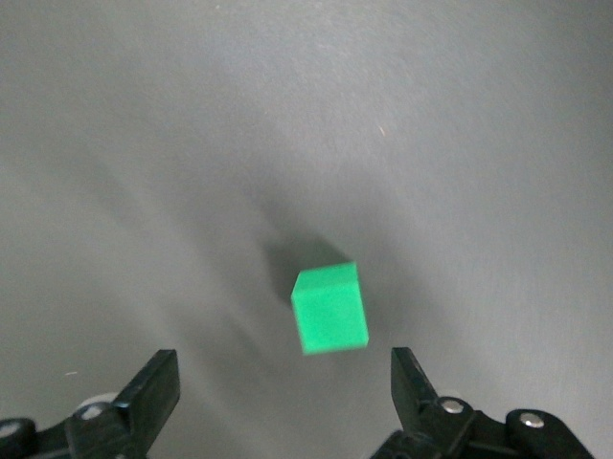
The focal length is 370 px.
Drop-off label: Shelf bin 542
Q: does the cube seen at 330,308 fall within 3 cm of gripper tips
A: No.
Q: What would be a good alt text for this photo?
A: Green block on a grey surface in front of an open black gripper.
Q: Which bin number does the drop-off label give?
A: The label gives bin number 542.
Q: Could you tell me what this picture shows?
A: A bright green block sits on a plain grey surface, with two black gripper fingers reaching in from the bottom corners.
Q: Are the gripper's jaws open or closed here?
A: Wide open
